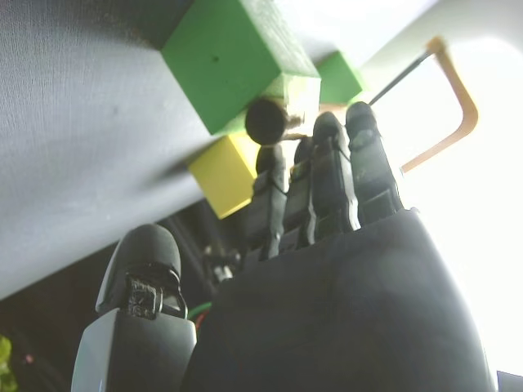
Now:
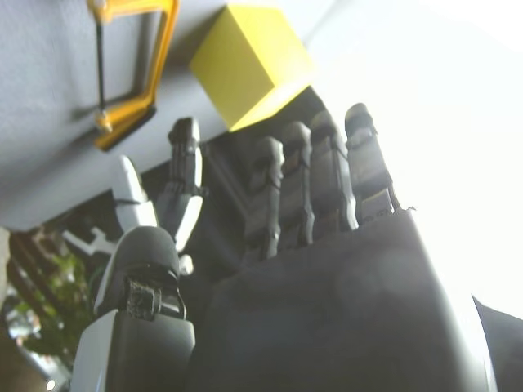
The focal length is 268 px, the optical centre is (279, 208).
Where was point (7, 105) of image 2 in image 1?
[53, 205]
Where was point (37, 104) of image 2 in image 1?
[74, 201]
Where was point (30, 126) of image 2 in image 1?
[57, 217]
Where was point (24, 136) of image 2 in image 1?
[46, 225]
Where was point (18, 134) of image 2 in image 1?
[44, 224]
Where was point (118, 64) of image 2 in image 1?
[145, 171]
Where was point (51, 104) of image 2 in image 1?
[83, 200]
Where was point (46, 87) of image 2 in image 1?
[88, 190]
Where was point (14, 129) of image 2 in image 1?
[44, 220]
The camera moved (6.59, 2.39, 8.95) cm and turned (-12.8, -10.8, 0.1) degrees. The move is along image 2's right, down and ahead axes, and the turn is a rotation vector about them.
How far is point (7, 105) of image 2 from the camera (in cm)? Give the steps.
Same point in image 1: (53, 205)
Lens distortion: too large to triangulate
Depth by eye ≈ 25.5 cm
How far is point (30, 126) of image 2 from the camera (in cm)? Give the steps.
Same point in image 1: (57, 217)
Lens distortion: small
Corrected for the turn = (57, 217) rotated by (12.8, 10.8, -0.1) degrees = (129, 159)
Disparity in x = 129 - 30 = 99 px
Pixels from centre = 129 - 279 = -150 px
Depth = (focal length · move right - pixels from centre · move ahead) / disparity = (268 · 6.59 - (-150) · 8.95) / 99 = (1766.12 - (-1342.5)) / 99 = 3108.62 / 99 = 31.4 cm
